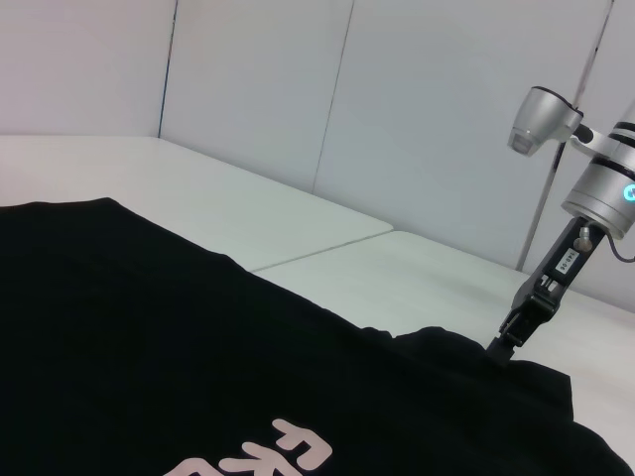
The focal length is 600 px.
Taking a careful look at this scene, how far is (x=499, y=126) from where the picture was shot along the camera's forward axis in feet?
2.986

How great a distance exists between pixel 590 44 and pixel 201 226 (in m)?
0.582

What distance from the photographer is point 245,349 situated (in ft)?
1.643

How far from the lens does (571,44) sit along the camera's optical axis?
84.4cm

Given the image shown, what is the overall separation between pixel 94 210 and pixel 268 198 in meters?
0.329

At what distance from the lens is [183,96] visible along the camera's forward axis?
1.210m

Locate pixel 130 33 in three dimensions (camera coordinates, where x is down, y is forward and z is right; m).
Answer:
(-0.383, 1.116, -0.329)

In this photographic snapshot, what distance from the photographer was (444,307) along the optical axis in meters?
0.705

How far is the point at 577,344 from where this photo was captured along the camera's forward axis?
0.683 m

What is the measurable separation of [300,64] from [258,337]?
26.21 inches

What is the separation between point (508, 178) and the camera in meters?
0.915

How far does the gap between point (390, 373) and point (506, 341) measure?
0.126 meters

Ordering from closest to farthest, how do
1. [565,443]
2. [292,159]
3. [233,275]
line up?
[565,443], [233,275], [292,159]

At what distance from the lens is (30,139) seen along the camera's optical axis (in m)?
1.016

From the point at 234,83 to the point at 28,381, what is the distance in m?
0.837

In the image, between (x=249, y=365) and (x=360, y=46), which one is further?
(x=360, y=46)

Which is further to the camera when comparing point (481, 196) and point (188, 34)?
point (188, 34)

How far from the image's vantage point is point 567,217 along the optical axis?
2.892 ft

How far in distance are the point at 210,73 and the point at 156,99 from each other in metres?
0.135

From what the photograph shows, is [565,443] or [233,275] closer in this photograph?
[565,443]

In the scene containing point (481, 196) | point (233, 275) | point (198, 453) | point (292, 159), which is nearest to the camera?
point (198, 453)

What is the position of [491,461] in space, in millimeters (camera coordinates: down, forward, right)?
(152, 422, 125)

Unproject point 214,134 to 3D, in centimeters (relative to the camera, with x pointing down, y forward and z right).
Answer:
(-21.2, 118.7, -18.7)
